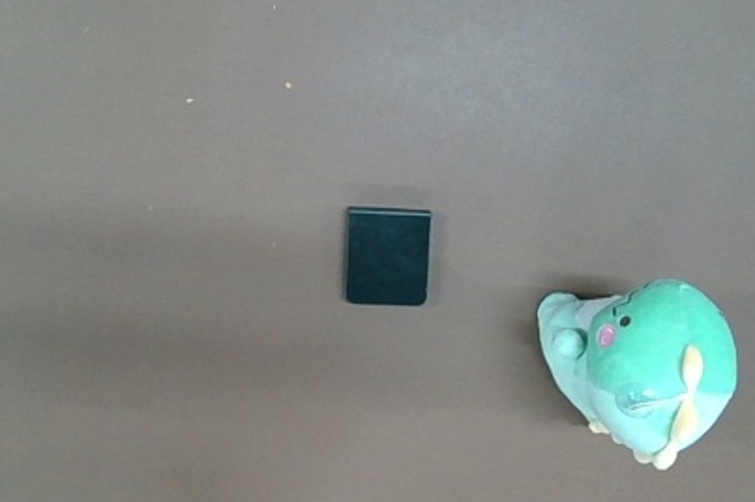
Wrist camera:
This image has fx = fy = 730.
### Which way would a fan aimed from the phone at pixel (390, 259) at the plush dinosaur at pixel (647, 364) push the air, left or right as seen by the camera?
right

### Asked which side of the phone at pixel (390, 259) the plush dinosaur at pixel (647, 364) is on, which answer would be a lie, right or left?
left

